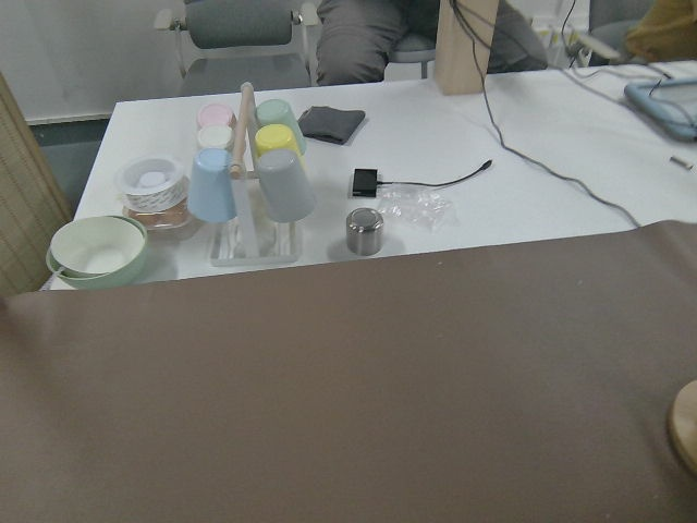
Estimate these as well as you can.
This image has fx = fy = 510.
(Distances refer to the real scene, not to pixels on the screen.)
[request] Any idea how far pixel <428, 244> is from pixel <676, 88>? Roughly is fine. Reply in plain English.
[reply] Just about 78 cm.
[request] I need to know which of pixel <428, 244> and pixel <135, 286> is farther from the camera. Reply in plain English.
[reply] The farther one is pixel <428, 244>.
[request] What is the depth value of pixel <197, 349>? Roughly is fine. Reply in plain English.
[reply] That's 53 cm.
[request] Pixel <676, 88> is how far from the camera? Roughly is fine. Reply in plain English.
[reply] 111 cm or so.
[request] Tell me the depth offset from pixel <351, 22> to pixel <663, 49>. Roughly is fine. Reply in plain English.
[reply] Just about 33 cm.
